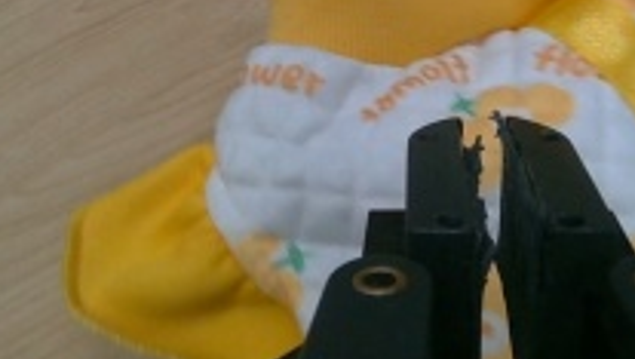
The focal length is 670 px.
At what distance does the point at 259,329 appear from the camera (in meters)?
0.146

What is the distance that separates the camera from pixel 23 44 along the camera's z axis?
215 millimetres

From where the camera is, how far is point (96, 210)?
0.160m

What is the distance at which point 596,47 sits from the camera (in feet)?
0.500

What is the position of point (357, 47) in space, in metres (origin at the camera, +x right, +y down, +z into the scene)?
(0.010, -0.032, 0.160)

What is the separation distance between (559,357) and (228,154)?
9.8 cm

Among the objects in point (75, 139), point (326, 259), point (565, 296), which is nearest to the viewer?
point (565, 296)

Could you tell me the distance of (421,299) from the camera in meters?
0.067

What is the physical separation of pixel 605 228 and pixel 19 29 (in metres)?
0.200

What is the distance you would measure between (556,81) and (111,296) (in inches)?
4.33

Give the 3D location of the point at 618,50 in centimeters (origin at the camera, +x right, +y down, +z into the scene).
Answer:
(7.3, -3.1, 15.1)

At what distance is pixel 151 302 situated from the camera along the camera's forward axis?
0.150m

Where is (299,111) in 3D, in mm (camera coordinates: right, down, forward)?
(-4, -15, 153)

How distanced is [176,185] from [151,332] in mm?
33

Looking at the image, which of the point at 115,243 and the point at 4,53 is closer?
the point at 115,243

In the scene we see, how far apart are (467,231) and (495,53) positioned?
93 millimetres

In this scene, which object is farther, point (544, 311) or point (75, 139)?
point (75, 139)

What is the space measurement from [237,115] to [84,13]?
0.289ft

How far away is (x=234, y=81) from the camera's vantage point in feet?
0.630

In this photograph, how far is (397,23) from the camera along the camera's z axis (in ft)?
0.523

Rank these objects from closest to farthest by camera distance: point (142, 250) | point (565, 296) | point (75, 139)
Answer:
point (565, 296) → point (142, 250) → point (75, 139)

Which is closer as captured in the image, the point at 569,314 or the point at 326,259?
the point at 569,314

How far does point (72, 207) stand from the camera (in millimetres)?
185
